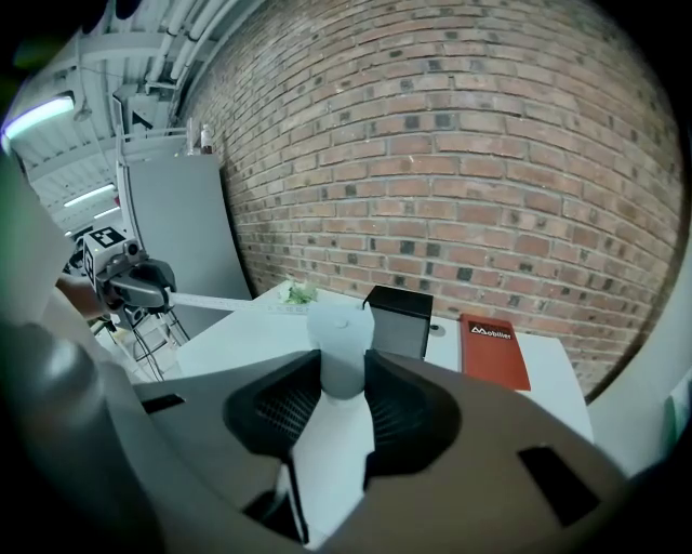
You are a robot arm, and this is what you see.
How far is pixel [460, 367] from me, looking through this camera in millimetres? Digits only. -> 331
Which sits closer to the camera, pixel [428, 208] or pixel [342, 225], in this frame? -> pixel [428, 208]
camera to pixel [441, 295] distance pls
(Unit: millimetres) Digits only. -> 482
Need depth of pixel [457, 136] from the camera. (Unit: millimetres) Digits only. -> 287
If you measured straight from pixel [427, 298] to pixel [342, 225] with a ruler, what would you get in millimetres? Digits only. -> 374
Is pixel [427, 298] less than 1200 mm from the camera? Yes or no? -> Yes.
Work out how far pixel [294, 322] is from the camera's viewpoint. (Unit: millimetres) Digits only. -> 544
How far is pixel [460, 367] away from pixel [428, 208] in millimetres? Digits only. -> 425
